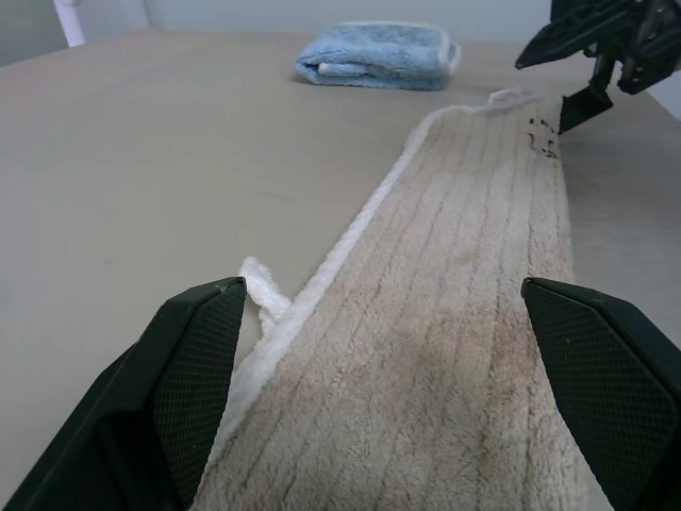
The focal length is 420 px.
[request] What distance is the cloth at (457, 267) from the camera at (m)?
[reply] 0.200 metres
[request] Tell me which of point (385, 482) and point (437, 42) sits nearer to the lens.
[reply] point (385, 482)
[request] Distance of point (186, 492) relative to the cloth at (457, 267) (m)?
[reply] 0.158 metres
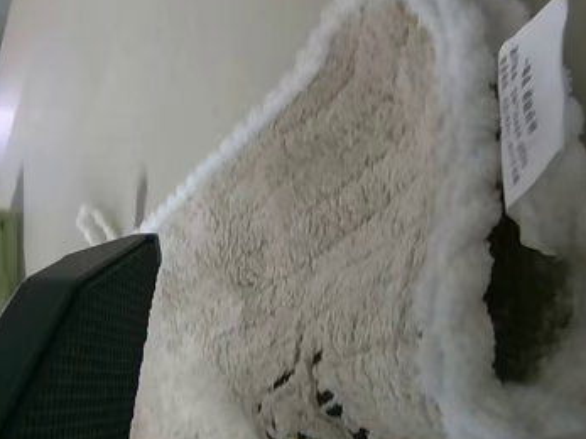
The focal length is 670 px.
[request] What distance is the white tag at (536, 100) from the camera at (m)?
[reply] 0.084 metres
[request] Tell me which of point (345, 321) and point (499, 83) sits nearer to the lens.
[reply] point (499, 83)
[request] Distance of point (90, 76) relative to the white tag at (536, 100) (m)?
[reply] 0.353 metres
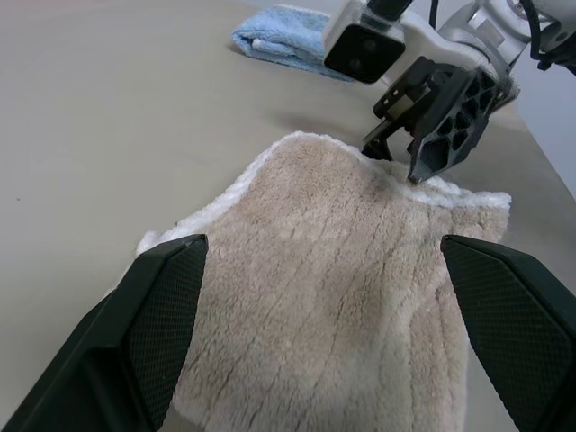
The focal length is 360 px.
[request] What distance is the cloth at (343, 271) from the camera at (m)?
[reply] 0.147 metres
[request] Tell me which of point (348, 24) and point (137, 283) sits nearer to the lens.
[reply] point (137, 283)
[request] Distance of the cloth at (343, 271) relative to point (395, 210) (m)?
[reply] 0.055 metres
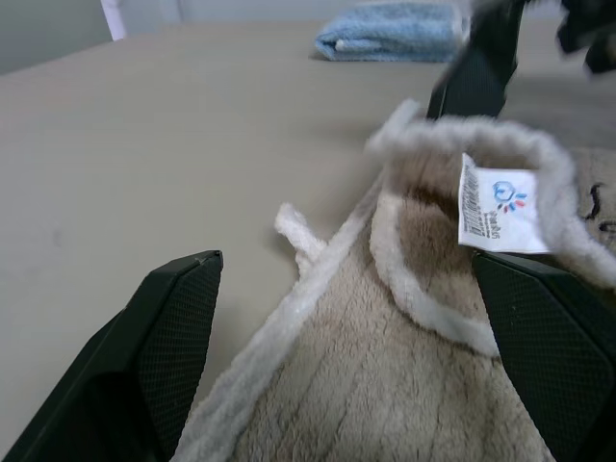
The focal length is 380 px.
[request] What distance is the white label at (493, 204) from the camera at (m)?
[reply] 0.117 metres
[request] Tell me which of point (529, 370) and point (337, 440) sits nearer to the lens.
[reply] point (529, 370)
[request] Distance of the white label at (493, 204) relative to the cloth at (385, 376) (m)?
[reply] 0.063 metres
